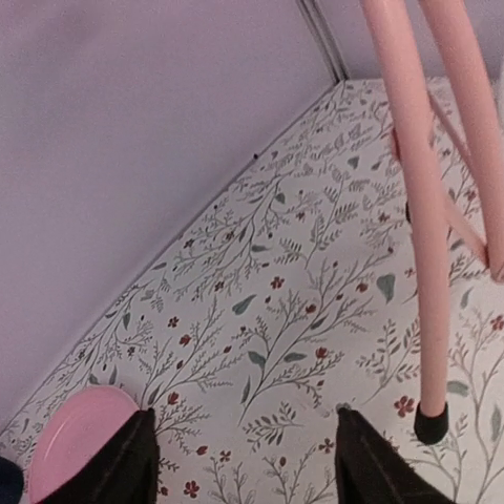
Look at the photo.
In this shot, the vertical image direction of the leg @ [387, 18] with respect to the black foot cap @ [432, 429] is up.
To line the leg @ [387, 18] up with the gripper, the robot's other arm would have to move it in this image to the left.
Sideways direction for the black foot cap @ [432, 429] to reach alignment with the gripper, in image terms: left.
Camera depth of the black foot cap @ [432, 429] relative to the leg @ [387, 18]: farther.
